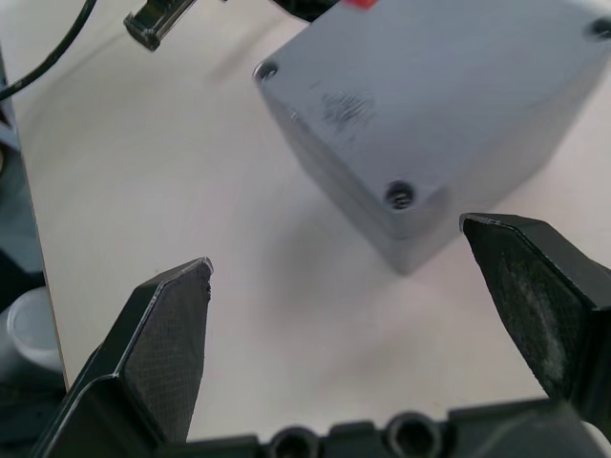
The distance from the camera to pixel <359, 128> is 100 millimetres.
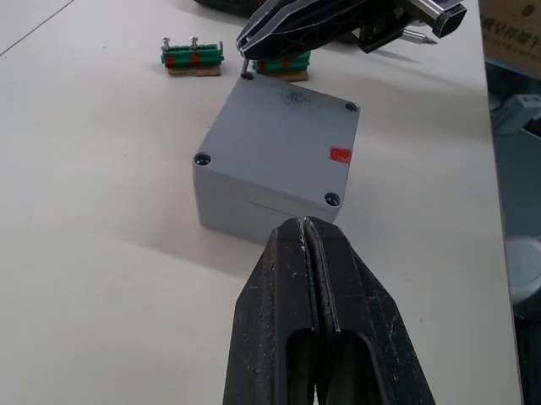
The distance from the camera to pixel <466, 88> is 315 millimetres.
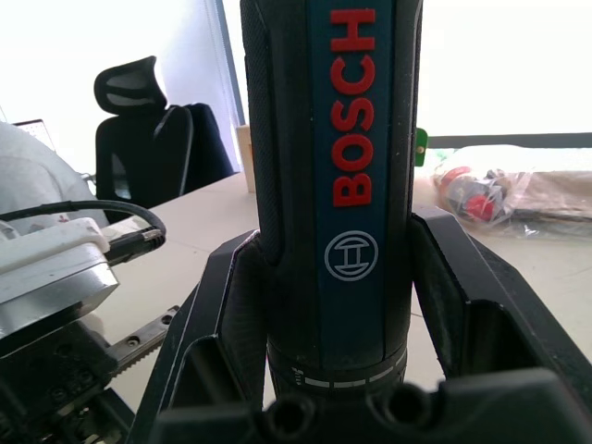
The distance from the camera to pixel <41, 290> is 106 millimetres.
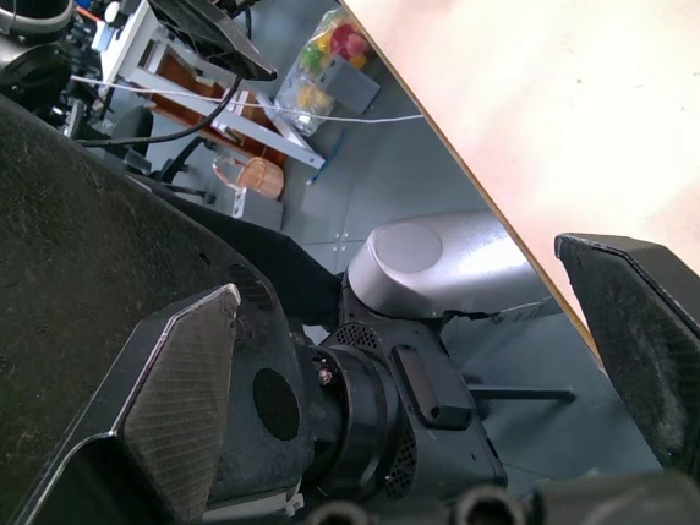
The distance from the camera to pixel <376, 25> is 304 millimetres.
